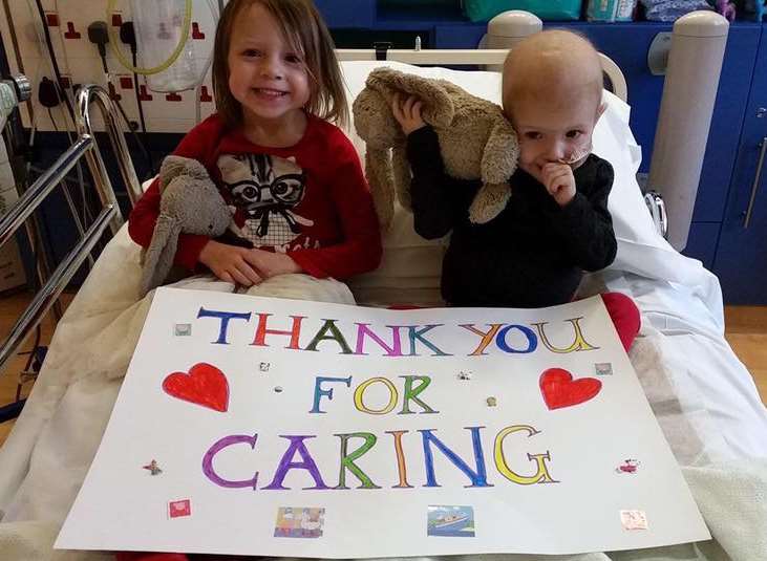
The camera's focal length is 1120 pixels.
need width of the bald child at (540, 188)
Answer in cm. Answer in JSON.
Answer: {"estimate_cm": 32}
How far does the camera sit from the black long-sleeve shirt at (516, 235), in cm? Answer in JSON.
Answer: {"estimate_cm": 189}
